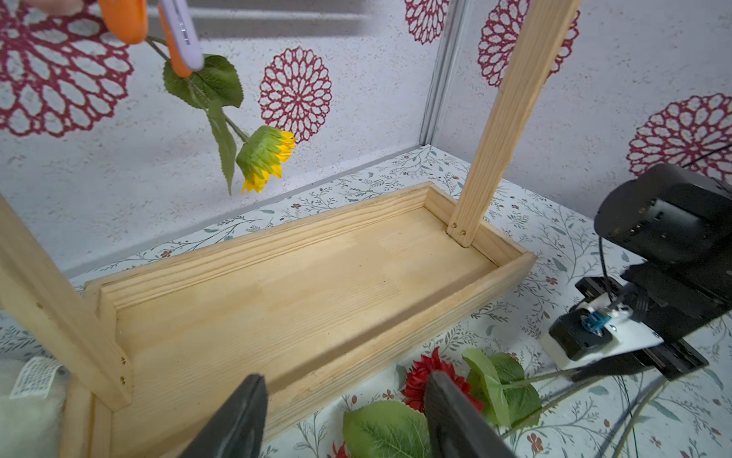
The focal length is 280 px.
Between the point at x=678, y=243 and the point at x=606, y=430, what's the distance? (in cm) ~20.9cm.
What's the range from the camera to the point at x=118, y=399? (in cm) ~25.6cm.
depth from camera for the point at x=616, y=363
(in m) ~0.260m.
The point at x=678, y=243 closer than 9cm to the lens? No.
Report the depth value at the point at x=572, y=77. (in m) ~0.615m.
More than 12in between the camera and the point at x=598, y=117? Yes.
